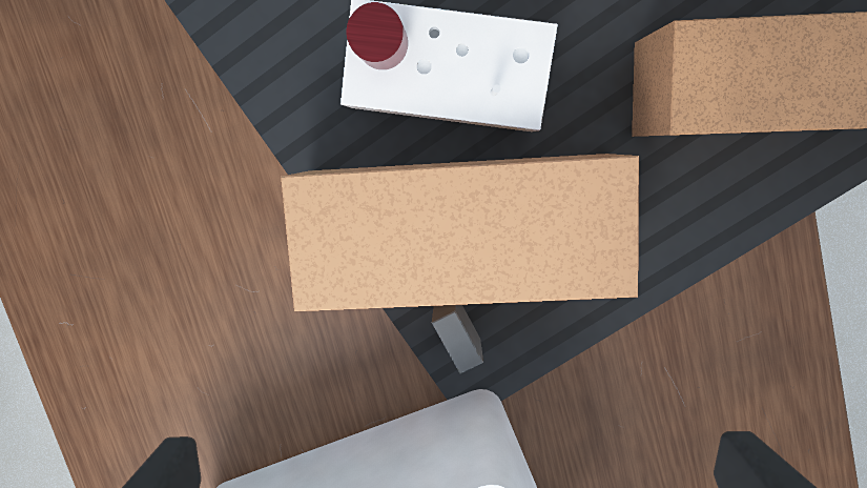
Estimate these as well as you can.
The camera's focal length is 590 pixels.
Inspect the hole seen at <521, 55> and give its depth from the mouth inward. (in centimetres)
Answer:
0.5
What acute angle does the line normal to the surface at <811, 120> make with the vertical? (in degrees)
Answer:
0
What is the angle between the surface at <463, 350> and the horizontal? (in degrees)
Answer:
0
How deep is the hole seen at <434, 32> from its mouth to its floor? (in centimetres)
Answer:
0.9
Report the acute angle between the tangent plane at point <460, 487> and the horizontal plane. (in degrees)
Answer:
89
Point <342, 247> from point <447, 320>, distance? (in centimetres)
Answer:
8.6
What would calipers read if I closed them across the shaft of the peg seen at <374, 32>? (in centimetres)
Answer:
3.2
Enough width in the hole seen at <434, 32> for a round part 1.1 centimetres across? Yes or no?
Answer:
no
